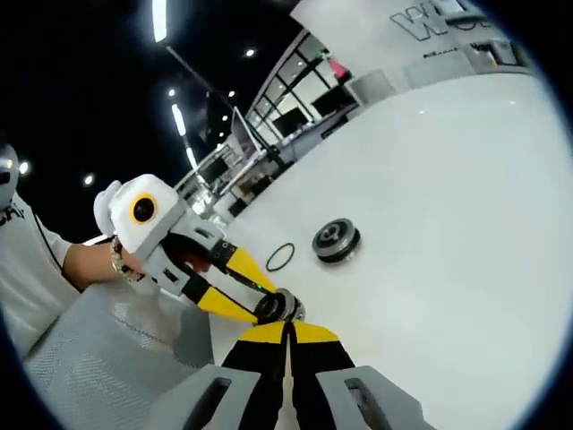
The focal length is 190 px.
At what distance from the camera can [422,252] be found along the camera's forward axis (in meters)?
0.106

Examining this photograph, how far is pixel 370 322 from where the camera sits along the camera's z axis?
97 millimetres

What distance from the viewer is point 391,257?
12.3 centimetres

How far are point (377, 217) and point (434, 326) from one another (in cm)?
11.8

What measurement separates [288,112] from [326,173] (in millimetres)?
2657

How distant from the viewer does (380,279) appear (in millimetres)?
117

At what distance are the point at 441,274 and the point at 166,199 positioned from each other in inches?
8.82

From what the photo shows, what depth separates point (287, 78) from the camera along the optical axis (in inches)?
124.22

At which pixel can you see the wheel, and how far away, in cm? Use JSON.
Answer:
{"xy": [277, 305], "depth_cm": 13.2}

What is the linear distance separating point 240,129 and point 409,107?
714mm

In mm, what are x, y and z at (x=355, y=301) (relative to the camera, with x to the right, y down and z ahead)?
(46, 49, 116)

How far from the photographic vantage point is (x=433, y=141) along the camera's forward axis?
188 mm

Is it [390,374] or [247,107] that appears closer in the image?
[390,374]

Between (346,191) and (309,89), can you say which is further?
(309,89)

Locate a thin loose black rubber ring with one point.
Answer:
[280,256]

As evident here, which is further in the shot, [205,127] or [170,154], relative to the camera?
[170,154]

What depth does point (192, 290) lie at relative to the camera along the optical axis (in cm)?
13.6

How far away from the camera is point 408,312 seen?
8.5 centimetres

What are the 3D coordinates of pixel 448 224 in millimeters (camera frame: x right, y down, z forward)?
(117, -3, 102)
